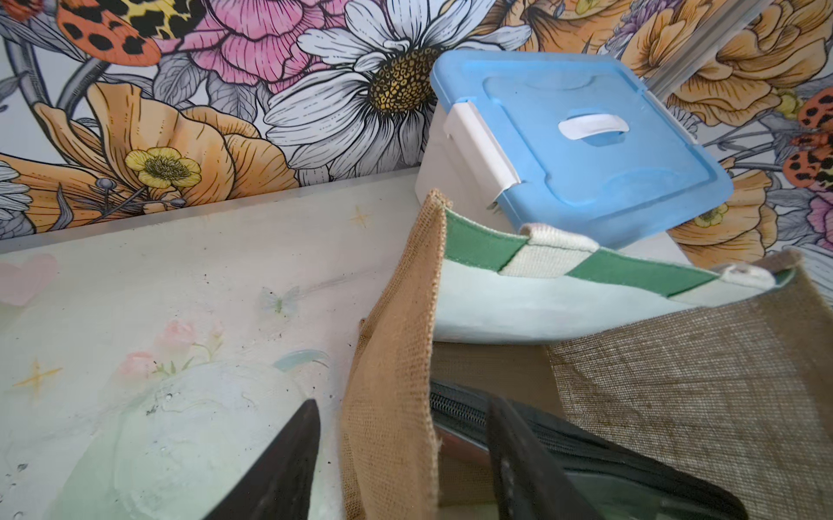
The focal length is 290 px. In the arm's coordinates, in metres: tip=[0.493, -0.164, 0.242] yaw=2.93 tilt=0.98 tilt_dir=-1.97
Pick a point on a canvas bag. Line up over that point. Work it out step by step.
Canvas bag: pixel (701, 385)
Going straight down, the gripper lands at: (345, 418)
Error right in the picture ≈ 0.270 m
Error up in the picture ≈ 0.021 m
Picture right, in the arm's axes = (cos(yaw), sin(yaw)) = (cos(2.93), sin(2.93)) = (-0.978, 0.210)
Picture up, in the arm's axes = (-sin(yaw), cos(yaw)) = (-0.210, -0.978)
Move = error right * picture right + error up * picture up = 0.270 * (-0.978, 0.210) + 0.021 * (-0.210, -0.978) = (-0.268, 0.036) m
New position = tip + move = (0.493, -0.164) + (-0.268, 0.036) = (0.225, -0.128) m
Distance to move = sqrt((-0.268)^2 + 0.036^2) = 0.270 m
Lined up before the move (within 0.02 m)? 0.270 >= 0.02, so no
